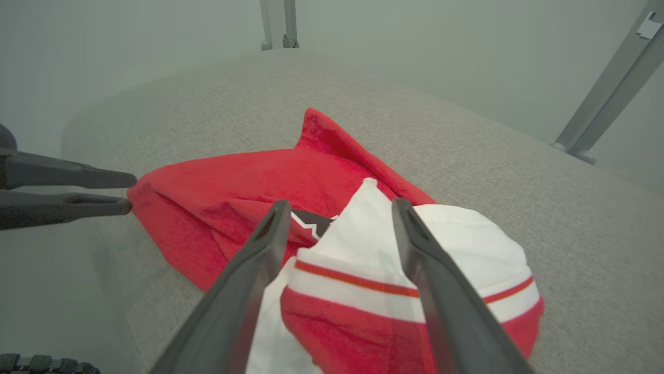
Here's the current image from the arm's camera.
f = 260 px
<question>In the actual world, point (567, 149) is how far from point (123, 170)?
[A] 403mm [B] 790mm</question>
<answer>B</answer>
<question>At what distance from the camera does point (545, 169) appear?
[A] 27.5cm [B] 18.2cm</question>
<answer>A</answer>
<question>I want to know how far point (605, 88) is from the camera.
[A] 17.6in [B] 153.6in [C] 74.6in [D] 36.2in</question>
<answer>A</answer>
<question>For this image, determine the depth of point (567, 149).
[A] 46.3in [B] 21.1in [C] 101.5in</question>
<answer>B</answer>
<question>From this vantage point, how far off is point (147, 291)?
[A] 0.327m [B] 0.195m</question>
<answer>B</answer>
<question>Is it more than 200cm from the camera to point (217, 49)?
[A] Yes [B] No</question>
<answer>B</answer>
